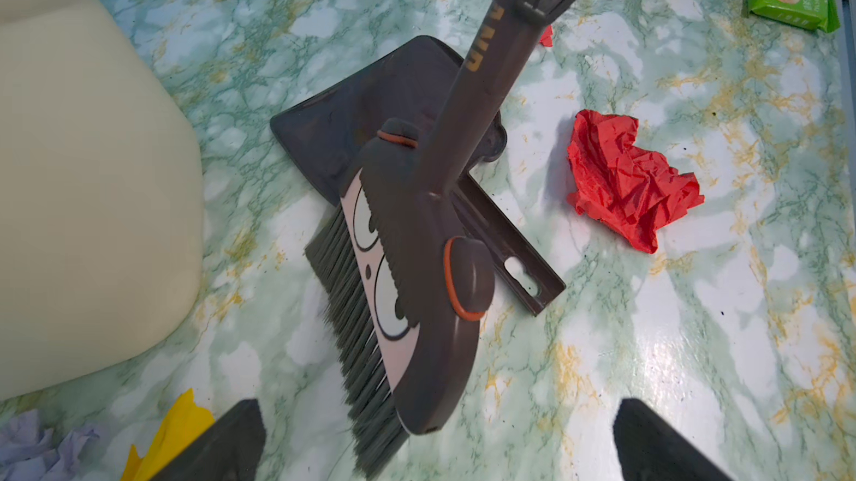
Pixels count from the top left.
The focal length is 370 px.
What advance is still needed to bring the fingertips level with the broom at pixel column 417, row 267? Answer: About 2.5 inches
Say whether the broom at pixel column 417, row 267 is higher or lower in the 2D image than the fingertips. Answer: Higher
